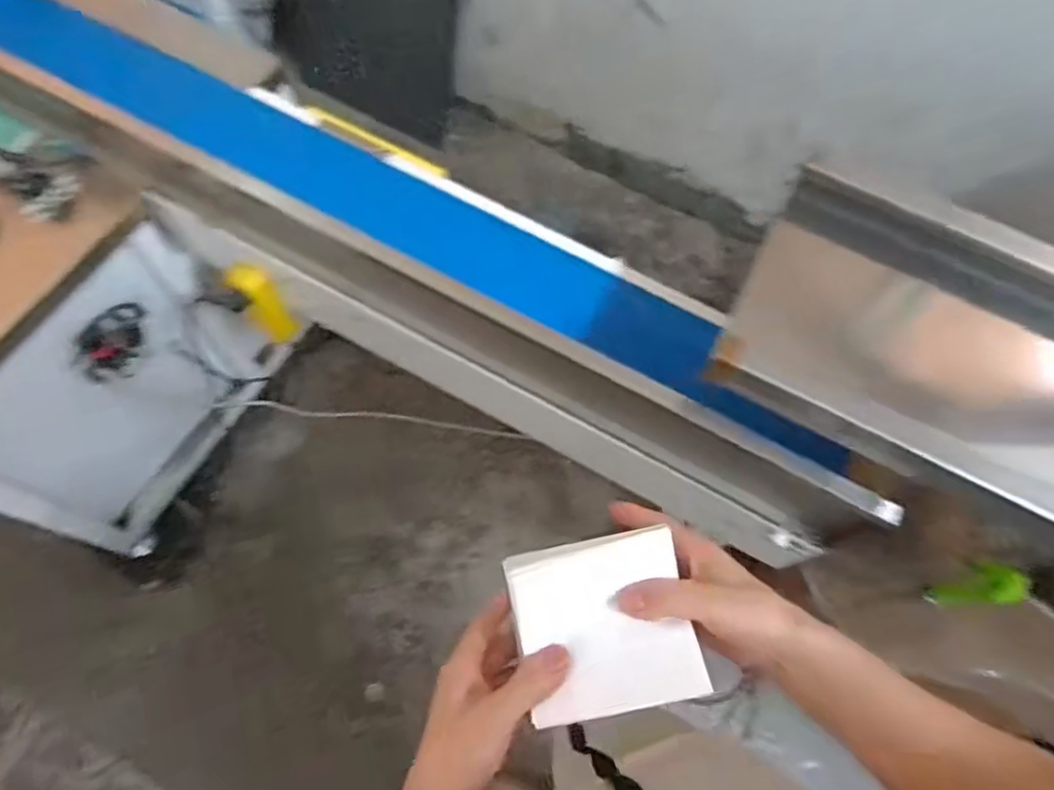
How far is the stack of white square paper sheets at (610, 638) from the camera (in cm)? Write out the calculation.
Edge pixels: (522, 655), (688, 622)
Real size ≈ 11.4 cm
Apparent size = √((688 - 522)² + (655 - 622)²) = 169 px
Focal length ≈ 650 px
Depth = focal length · real size / apparent size = 650 · 11.4 / 169 = 43.8 cm
